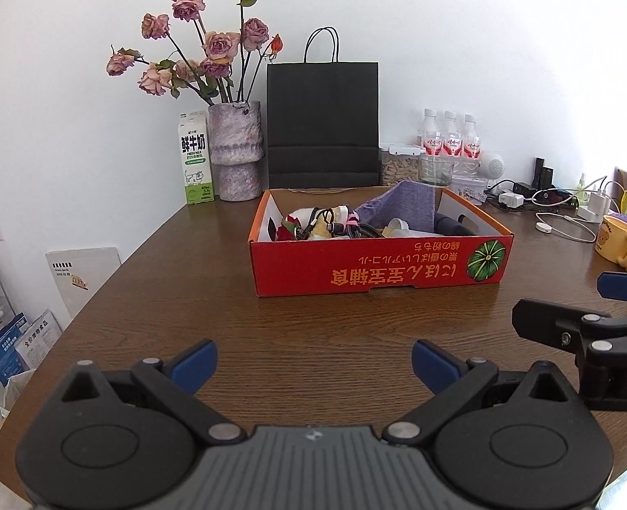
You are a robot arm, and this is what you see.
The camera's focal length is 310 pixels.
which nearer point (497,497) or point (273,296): Point (497,497)
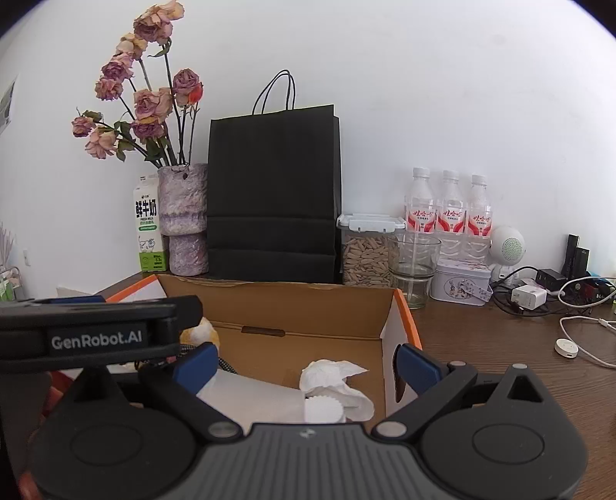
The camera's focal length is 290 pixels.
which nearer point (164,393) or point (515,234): Point (164,393)
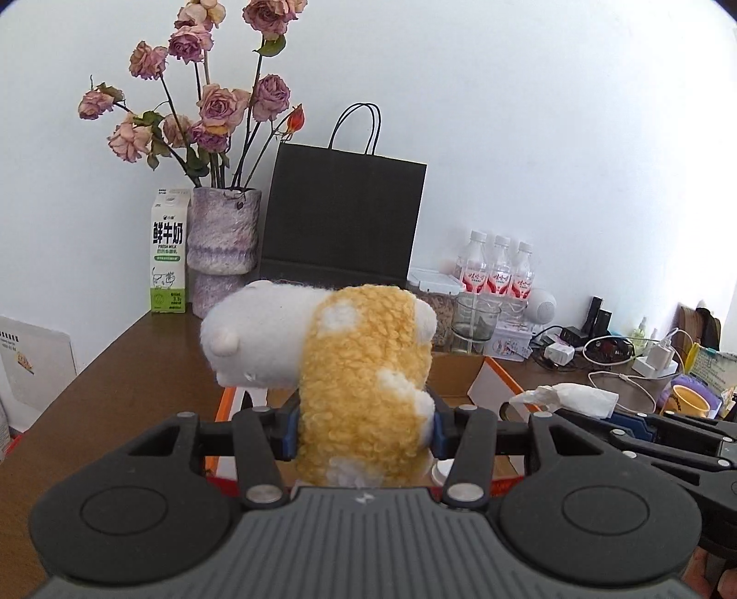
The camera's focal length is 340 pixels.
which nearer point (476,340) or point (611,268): Point (476,340)
